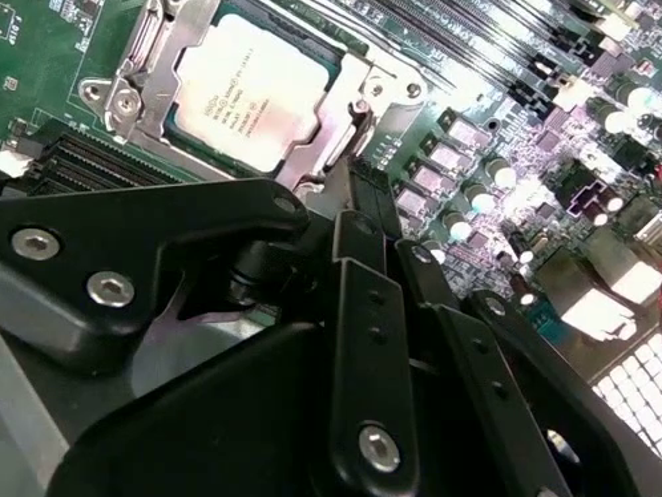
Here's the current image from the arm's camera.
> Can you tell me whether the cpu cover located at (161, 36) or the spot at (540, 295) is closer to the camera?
the cpu cover located at (161, 36)
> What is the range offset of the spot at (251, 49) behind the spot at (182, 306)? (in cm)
approx. 5.7 centimetres
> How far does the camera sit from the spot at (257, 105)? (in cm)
approx. 17.1 centimetres
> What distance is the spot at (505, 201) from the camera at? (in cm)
approx. 20.2 centimetres
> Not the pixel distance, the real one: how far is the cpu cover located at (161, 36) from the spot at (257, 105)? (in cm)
approx. 3.6 centimetres
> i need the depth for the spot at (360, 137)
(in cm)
approx. 18.0 centimetres
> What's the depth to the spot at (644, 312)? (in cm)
approx. 19.8 centimetres
